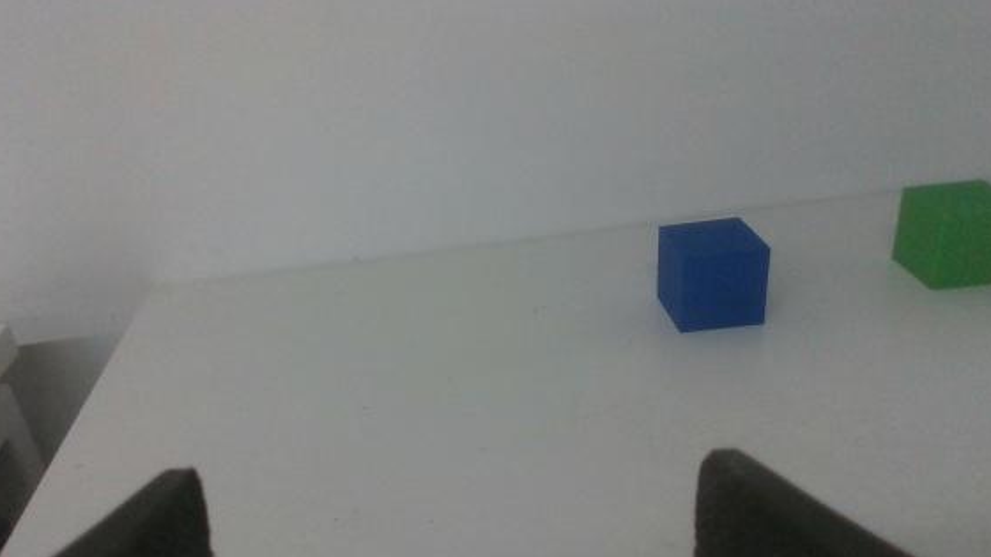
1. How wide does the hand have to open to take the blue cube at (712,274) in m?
0.067
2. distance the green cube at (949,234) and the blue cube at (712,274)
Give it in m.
0.150
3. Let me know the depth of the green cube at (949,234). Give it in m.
0.488
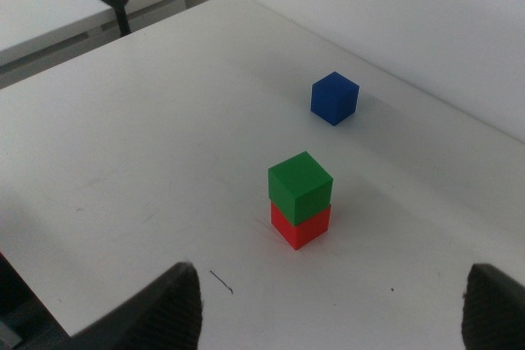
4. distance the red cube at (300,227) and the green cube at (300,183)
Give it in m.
0.061
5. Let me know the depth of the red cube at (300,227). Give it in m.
0.488
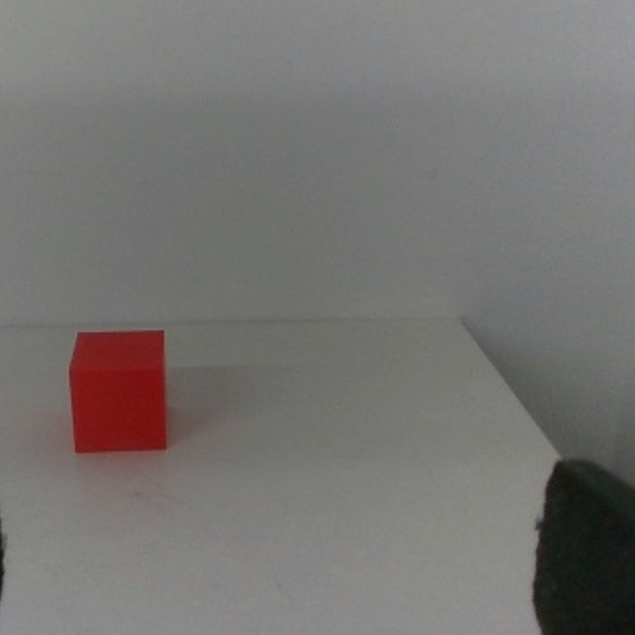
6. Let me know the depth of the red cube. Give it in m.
0.484
